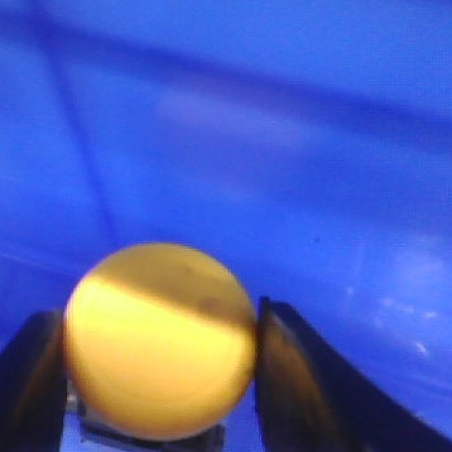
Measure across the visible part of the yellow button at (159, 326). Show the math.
True size ≈ 3.6 cm
Edges: (159, 243), (159, 441)
Size in pixels = 441 - 243 = 198 px
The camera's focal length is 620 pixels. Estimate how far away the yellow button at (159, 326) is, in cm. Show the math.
Distance from the camera = focal length * true size / size in pixels = 620 * 3.6 / 198 = 11.3 cm
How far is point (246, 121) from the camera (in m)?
0.095
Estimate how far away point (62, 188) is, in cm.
14.3
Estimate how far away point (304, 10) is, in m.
0.072
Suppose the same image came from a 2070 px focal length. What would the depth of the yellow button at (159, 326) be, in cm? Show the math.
Distance from the camera = focal length * true size / size in pixels = 2070 * 3.6 / 198 = 37.6 cm
